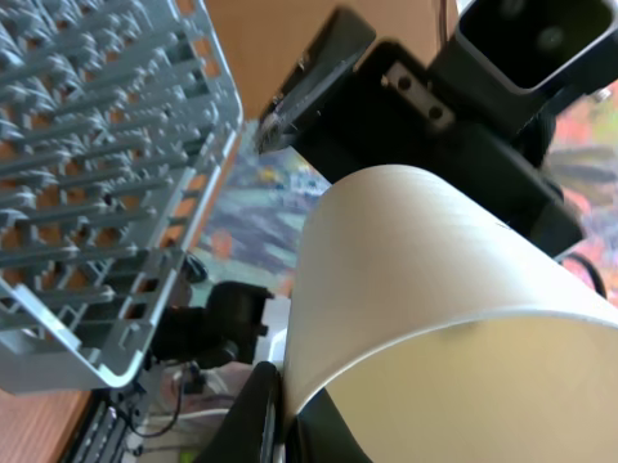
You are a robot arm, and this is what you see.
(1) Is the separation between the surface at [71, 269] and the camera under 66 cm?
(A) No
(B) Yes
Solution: B
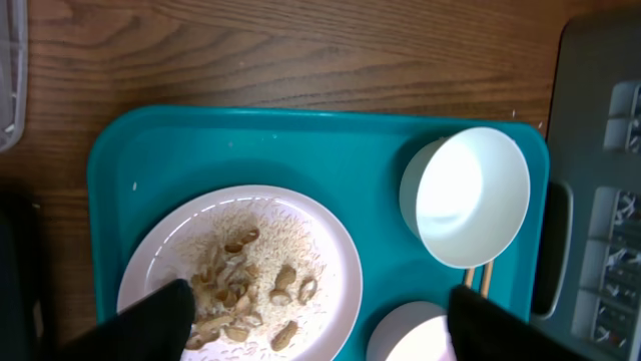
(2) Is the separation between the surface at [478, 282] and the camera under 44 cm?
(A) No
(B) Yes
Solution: B
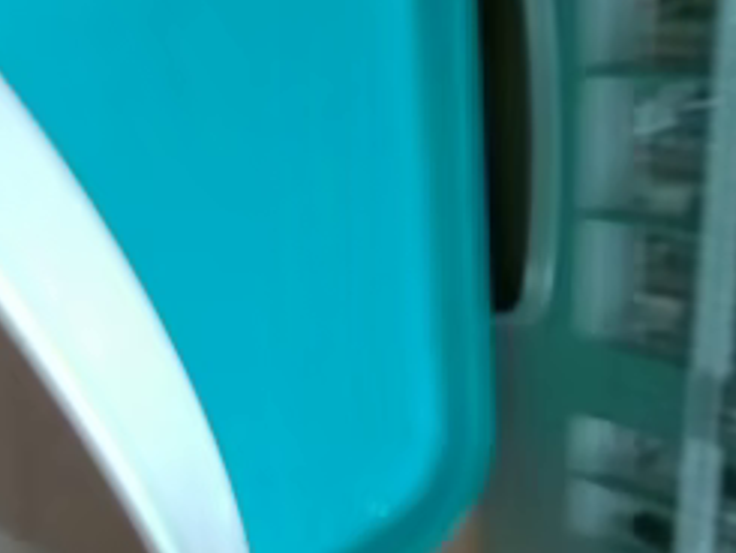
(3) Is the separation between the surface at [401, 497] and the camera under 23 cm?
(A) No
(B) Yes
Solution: A
